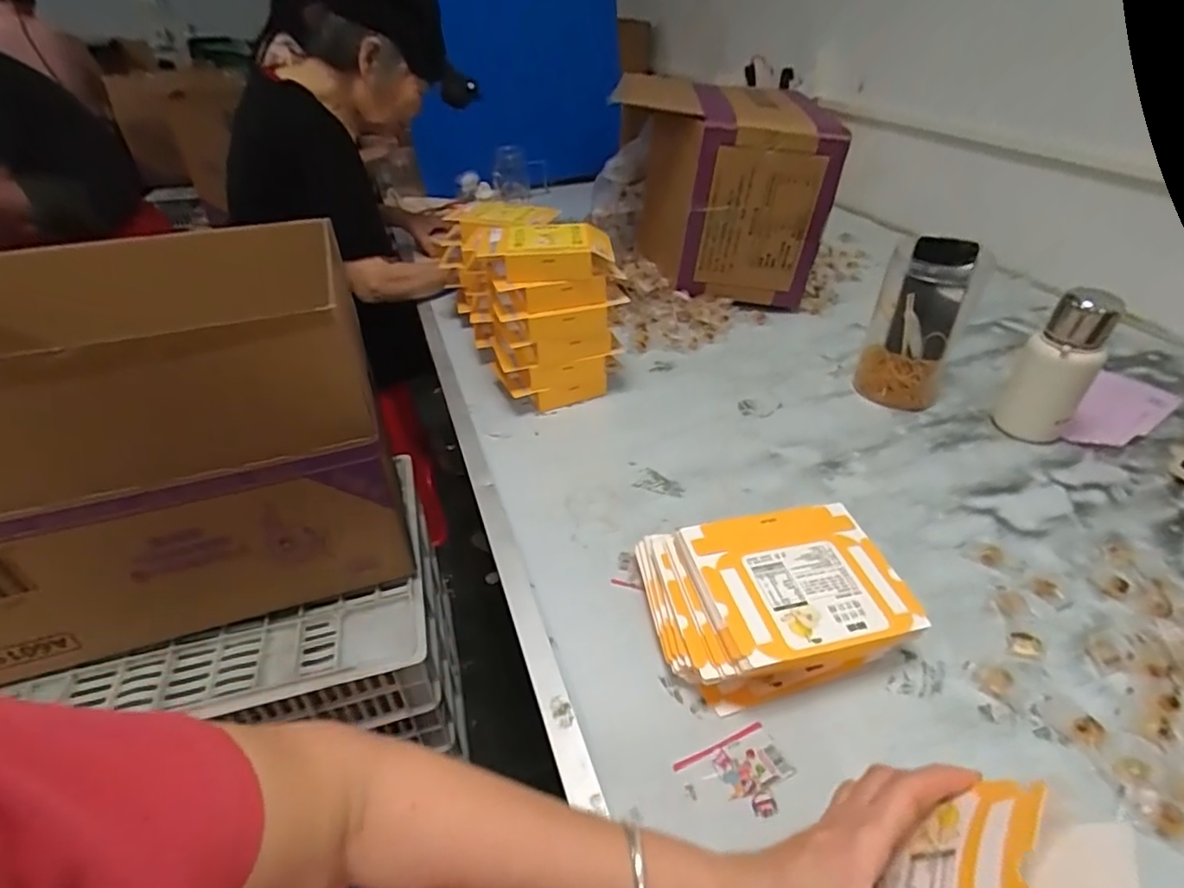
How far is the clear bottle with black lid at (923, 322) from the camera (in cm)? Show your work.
Opposite edges: (951, 237), (882, 405)
Physical span ≈ 24.8 cm
Span in the image = √((951 - 882)² + (405 - 237)²) = 182 px
Focal length ≈ 580 px
Depth = focal length · physical span / span in the image = 580 · 24.8 / 182 = 79.0 cm
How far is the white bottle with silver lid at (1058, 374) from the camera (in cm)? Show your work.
Opposite edges: (1104, 290), (1014, 438)
Physical span ≈ 21.0 cm
Span in the image = √((1104 - 1014)² + (438 - 290)²) = 173 px
Depth = focal length · physical span / span in the image = 580 · 21.0 / 173 = 70.4 cm
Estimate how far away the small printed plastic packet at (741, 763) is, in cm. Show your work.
Opposite edges: (690, 799), (782, 753)
Physical span ≈ 7.6 cm
Span in the image = √((782 - 690)² + (799 - 753)²) = 103 px
Depth = focal length · physical span / span in the image = 580 · 7.6 / 103 = 42.8 cm
